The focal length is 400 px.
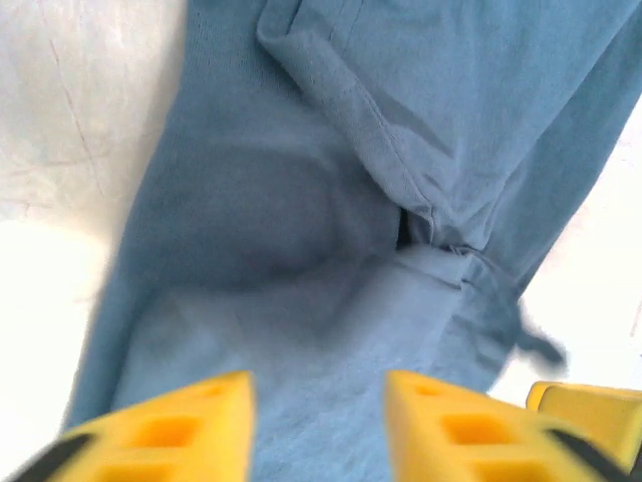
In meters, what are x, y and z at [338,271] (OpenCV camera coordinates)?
(0.009, 0.011, 0.146)

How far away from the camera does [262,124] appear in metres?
0.12

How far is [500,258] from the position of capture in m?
0.21

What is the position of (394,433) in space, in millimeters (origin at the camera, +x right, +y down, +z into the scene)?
(17, 40, 83)

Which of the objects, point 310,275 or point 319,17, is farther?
point 310,275

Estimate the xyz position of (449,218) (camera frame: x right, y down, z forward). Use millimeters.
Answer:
(50, -9, 146)

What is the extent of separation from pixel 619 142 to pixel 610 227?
78mm

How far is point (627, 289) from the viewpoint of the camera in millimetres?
387

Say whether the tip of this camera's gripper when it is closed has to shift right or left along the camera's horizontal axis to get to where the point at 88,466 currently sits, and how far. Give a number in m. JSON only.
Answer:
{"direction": "left", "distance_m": 0.033}

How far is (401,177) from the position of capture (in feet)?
0.42

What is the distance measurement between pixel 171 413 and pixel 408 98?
4.48 inches

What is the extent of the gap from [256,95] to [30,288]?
0.264ft

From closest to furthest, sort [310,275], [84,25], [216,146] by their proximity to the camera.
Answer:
[84,25] → [216,146] → [310,275]

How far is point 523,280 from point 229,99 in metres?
0.20

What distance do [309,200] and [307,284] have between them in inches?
1.19

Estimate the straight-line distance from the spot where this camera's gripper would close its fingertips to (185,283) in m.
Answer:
0.06

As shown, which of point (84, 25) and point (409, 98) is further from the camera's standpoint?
point (409, 98)

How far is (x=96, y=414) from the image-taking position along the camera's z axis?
126 millimetres

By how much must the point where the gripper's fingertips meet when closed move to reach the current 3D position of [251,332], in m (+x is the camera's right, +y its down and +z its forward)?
(-0.022, -0.006, 0.035)

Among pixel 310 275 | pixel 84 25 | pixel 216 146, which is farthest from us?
pixel 310 275

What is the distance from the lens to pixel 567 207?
0.695 feet

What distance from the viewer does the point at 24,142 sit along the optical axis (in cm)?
9.1

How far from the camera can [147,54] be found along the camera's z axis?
0.10 metres

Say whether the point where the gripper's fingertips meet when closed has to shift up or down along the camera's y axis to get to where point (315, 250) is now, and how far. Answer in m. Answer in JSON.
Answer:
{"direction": "up", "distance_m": 0.032}

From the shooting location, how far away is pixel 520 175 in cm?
19.0
